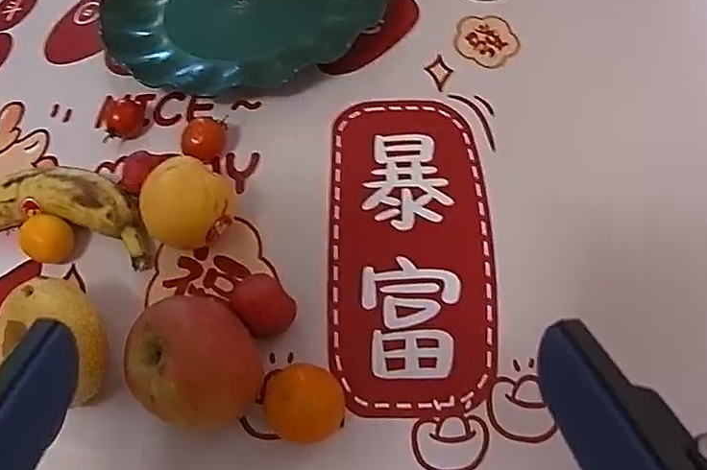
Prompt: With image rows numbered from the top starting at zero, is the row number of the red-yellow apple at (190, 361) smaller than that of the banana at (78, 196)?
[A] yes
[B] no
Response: B

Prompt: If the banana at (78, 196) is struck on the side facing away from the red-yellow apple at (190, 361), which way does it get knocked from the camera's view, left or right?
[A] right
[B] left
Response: A

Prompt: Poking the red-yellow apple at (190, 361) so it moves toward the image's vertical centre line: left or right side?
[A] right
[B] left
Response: B

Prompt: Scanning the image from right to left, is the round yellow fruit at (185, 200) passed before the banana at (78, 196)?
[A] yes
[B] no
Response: A

